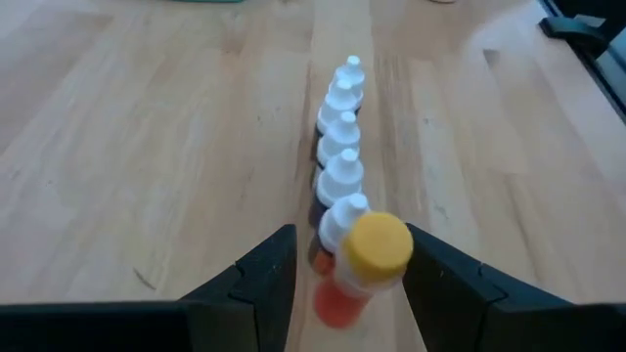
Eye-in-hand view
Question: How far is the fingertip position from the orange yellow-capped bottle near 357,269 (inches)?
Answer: 1.2 in

